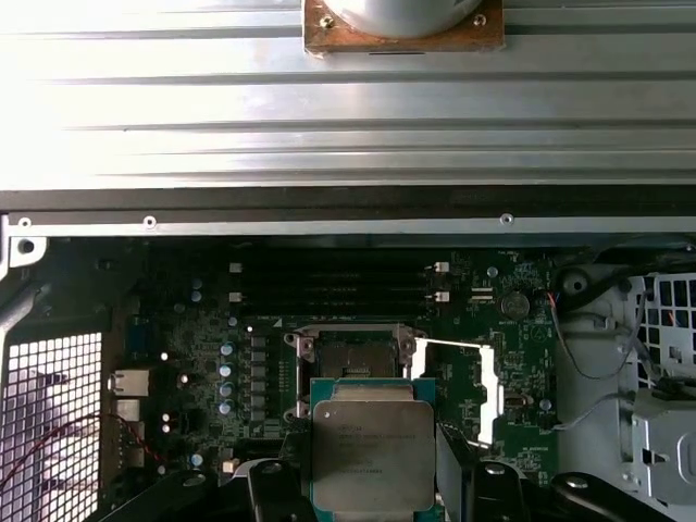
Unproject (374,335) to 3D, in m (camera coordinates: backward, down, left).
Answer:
(-0.308, 0.050, -0.019)

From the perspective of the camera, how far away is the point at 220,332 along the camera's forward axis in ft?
1.022

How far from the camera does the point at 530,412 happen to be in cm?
30.5

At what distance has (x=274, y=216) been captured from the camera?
16.5 centimetres

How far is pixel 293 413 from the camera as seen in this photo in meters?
0.305

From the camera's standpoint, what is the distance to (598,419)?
12.53 inches

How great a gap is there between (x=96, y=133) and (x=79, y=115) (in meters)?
0.020

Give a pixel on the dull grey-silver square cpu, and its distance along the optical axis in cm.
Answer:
[372, 450], 14.5 cm

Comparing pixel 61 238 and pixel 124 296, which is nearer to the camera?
pixel 61 238

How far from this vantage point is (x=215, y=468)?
0.303m

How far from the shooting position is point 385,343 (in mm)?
306

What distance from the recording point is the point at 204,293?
12.34 inches

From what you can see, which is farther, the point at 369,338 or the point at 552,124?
the point at 552,124

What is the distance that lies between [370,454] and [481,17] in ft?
1.098

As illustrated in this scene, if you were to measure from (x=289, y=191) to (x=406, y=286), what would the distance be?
16.3cm

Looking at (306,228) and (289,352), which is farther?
(289,352)

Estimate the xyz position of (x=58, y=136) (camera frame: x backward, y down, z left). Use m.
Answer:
(-0.343, -0.105, 0.235)

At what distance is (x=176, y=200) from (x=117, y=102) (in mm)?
240
